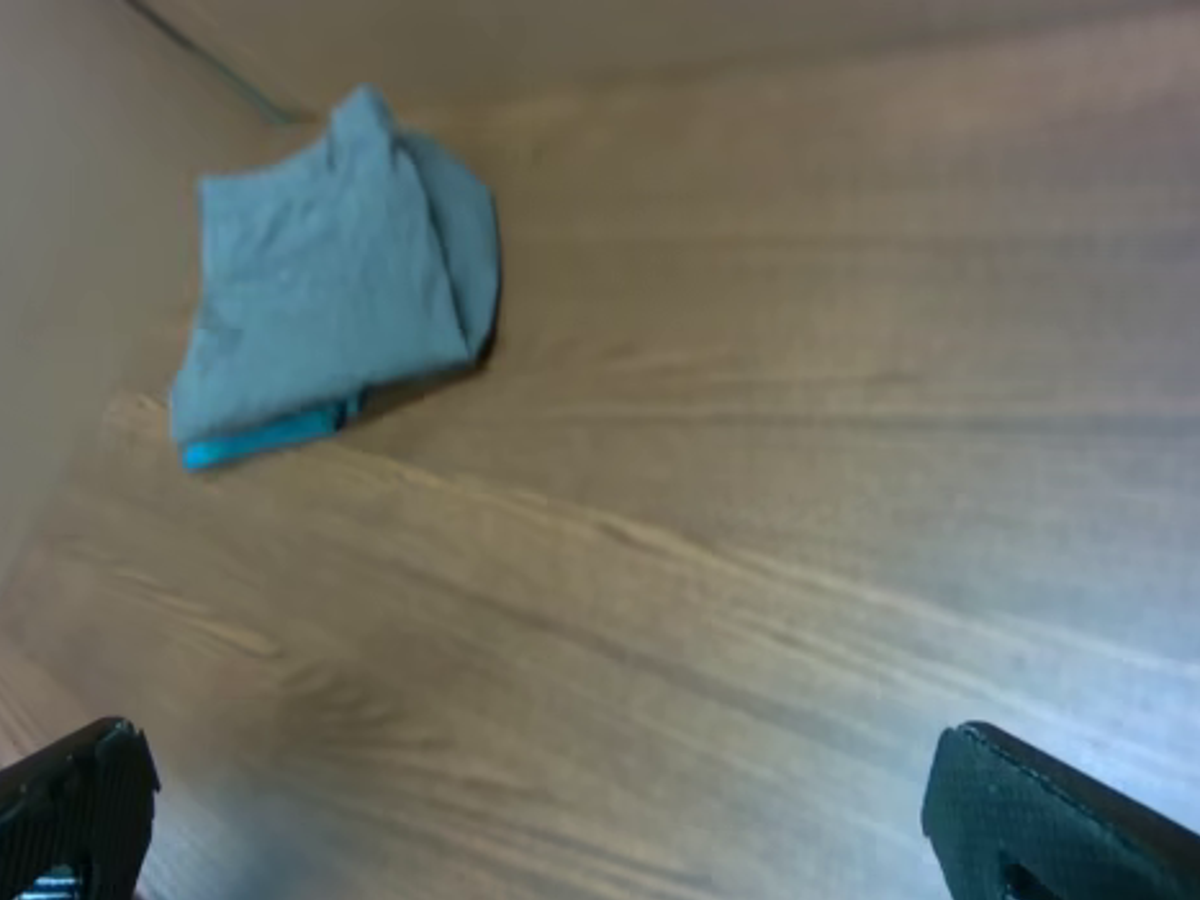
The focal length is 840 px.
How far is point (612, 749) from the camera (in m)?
0.459
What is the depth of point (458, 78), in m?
0.800
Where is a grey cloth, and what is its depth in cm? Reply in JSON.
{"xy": [350, 232], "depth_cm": 66.1}
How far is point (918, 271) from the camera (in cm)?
48.5
